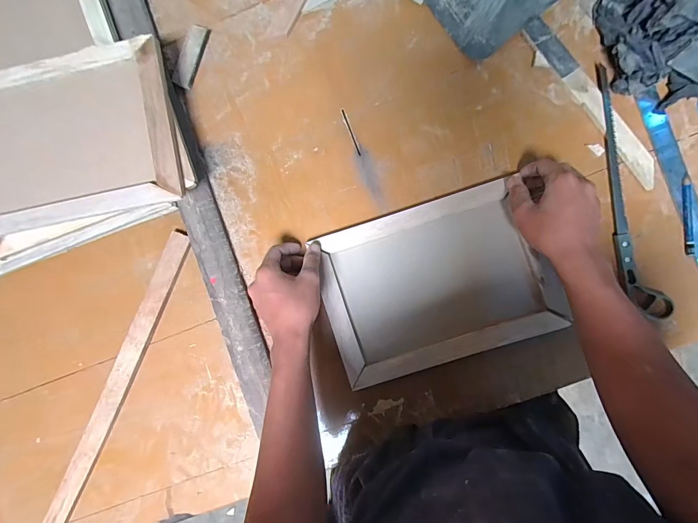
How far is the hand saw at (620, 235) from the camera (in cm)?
45.1
